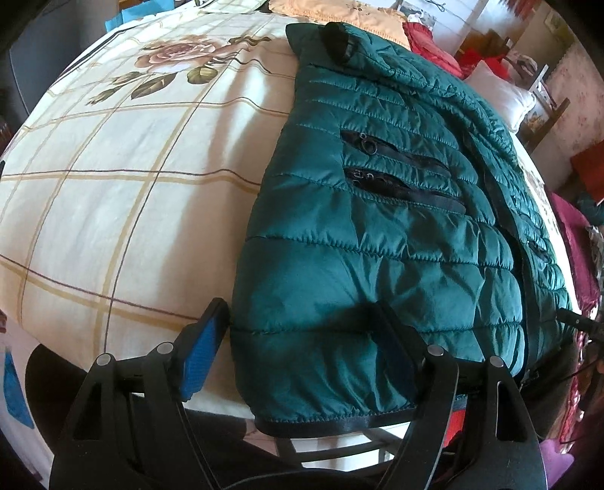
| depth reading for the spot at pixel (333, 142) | 0.15 m. |
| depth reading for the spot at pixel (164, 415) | 0.04 m. |
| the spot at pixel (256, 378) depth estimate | 0.09 m. |
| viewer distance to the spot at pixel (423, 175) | 0.16 m. |
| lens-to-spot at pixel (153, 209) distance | 0.13 m. |
